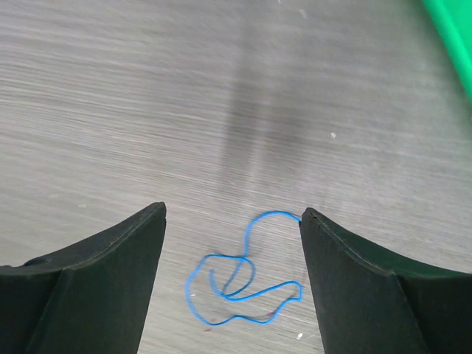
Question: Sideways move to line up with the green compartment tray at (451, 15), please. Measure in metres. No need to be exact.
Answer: 0.12m to the right, approximately.

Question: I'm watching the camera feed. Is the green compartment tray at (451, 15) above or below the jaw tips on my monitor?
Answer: In the frame, the green compartment tray at (451, 15) is above the jaw tips.

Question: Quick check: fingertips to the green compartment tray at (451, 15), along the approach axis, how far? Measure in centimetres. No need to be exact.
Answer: Roughly 9cm ahead of the tips.

